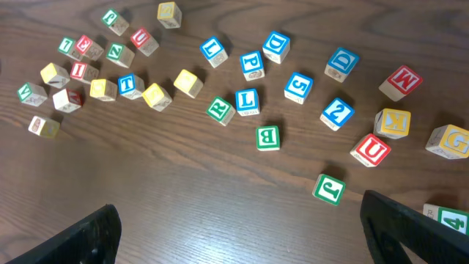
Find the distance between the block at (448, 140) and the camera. 273 millimetres
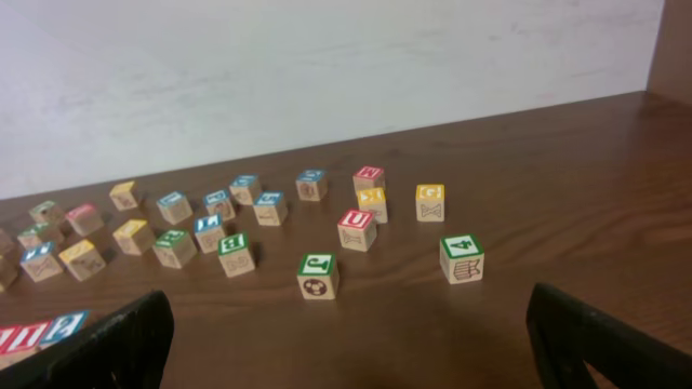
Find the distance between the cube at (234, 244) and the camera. 362 millimetres
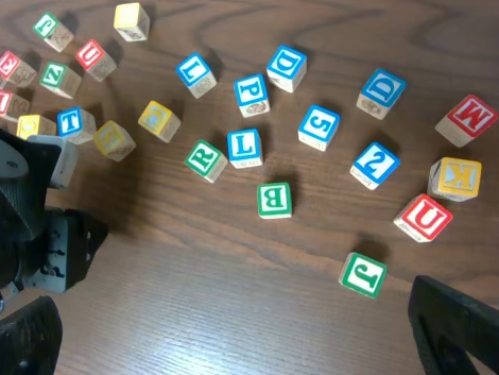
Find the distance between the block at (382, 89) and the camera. 317 millimetres
